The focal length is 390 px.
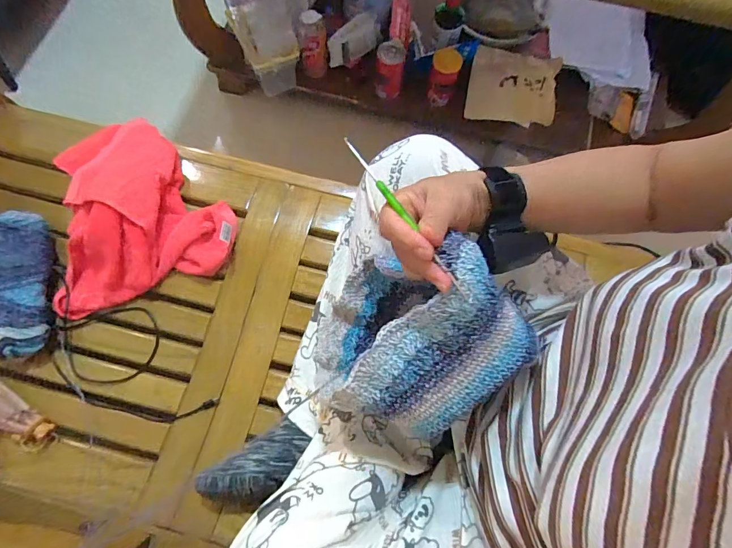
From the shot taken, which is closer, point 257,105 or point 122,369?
point 122,369

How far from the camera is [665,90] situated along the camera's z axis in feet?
3.132

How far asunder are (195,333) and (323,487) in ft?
1.074

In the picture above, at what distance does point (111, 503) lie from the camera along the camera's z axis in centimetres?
50.1

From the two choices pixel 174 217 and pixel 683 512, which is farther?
pixel 174 217

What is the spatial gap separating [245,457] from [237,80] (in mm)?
920

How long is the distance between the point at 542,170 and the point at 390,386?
243 millimetres

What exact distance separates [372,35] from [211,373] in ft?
2.740

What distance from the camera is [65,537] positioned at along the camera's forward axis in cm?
44.0

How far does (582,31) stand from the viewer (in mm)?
921

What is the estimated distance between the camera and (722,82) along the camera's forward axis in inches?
36.52

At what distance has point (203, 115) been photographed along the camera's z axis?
1090 millimetres

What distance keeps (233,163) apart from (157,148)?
11.5 cm

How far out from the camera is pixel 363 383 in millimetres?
328

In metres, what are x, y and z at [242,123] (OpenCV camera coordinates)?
(-0.358, -0.437, 1.131)

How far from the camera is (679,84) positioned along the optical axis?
0.951 m

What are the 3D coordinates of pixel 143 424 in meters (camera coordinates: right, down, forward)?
(-0.312, 0.212, 0.546)

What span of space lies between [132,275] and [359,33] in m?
0.731

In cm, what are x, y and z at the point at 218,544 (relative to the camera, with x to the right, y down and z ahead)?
(-18.5, 34.0, 48.8)

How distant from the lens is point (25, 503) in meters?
0.493

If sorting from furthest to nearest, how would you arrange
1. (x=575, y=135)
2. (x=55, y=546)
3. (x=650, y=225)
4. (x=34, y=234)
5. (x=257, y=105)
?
(x=257, y=105) → (x=575, y=135) → (x=34, y=234) → (x=55, y=546) → (x=650, y=225)

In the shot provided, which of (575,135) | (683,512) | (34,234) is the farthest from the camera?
(575,135)

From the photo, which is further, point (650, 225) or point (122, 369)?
point (122, 369)
